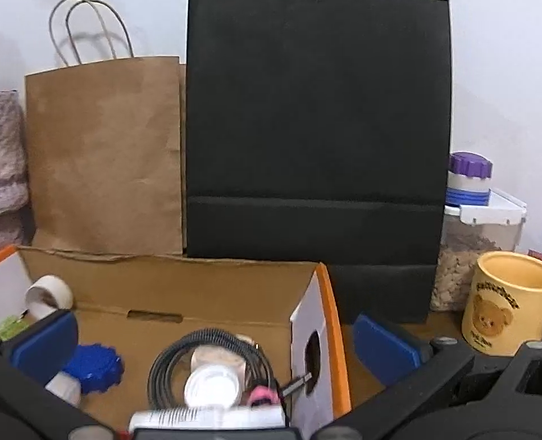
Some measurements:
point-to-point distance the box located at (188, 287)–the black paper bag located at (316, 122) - 199 mm
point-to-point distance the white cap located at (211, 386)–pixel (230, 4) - 327 mm
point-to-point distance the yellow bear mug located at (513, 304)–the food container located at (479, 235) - 96 mm
